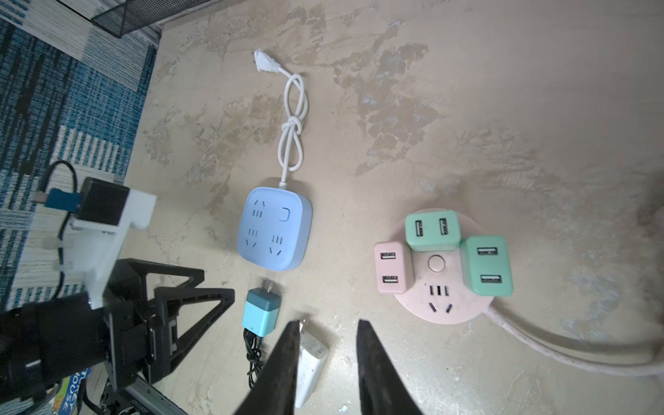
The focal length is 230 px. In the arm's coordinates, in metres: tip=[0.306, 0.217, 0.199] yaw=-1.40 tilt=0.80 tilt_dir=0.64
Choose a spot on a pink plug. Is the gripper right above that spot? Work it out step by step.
Pink plug: at (391, 267)
Going straight down, the gripper lands at: (395, 295)
Gap right in the picture ~ 0.006 m
Gap up in the picture ~ 0.026 m
Picture right, in the arm's axes = (cos(yaw), sin(yaw)) = (cos(-1.40), sin(-1.40)) = (0.170, -0.985)
Picture up, in the arm's axes = (-sin(yaw), cos(yaw)) = (0.985, 0.170)
Move = gap right * picture right + gap up * picture up = 0.006 * (0.170, -0.985) + 0.026 * (0.985, 0.170) = (0.027, -0.001) m
Target = tip + move = (0.306, 0.217) + (0.027, -0.001) = (0.333, 0.216) m
Length of the move = sqrt(0.027**2 + (-0.001)**2) = 0.027 m
Lined up (within 0.02 m)? 0.027 >= 0.02, so no
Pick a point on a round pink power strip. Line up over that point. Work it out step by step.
Round pink power strip: at (435, 305)
Going straight down, the gripper lands at: (395, 295)
Gap right in the picture ~ 0.036 m
Gap up in the picture ~ -0.006 m
Picture right, in the arm's axes = (cos(yaw), sin(yaw)) = (cos(-1.40), sin(-1.40)) = (0.170, -0.985)
Picture up, in the arm's axes = (-sin(yaw), cos(yaw)) = (0.985, 0.170)
Move = gap right * picture right + gap up * picture up = 0.036 * (0.170, -0.985) + (-0.006) * (0.985, 0.170) = (0.000, -0.036) m
Target = tip + move = (0.306, 0.217) + (0.000, -0.036) = (0.306, 0.181) m
Length of the move = sqrt(0.000**2 + (-0.036)**2) = 0.036 m
Lined up to begin with (within 0.02 m)? 0.036 >= 0.02, so no
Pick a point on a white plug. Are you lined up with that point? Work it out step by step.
White plug: at (312, 362)
Going straight down, the gripper lands at: (395, 295)
Gap right in the picture ~ -0.093 m
Gap up in the picture ~ -0.071 m
Picture right, in the arm's axes = (cos(yaw), sin(yaw)) = (cos(-1.40), sin(-1.40)) = (0.170, -0.985)
Picture up, in the arm's axes = (-sin(yaw), cos(yaw)) = (0.985, 0.170)
Move = gap right * picture right + gap up * picture up = -0.093 * (0.170, -0.985) + (-0.071) * (0.985, 0.170) = (-0.086, 0.080) m
Target = tip + move = (0.306, 0.217) + (-0.086, 0.080) = (0.220, 0.297) m
Length of the move = sqrt((-0.086)**2 + 0.080**2) = 0.117 m
Lined up (within 0.02 m)? 0.117 >= 0.02, so no
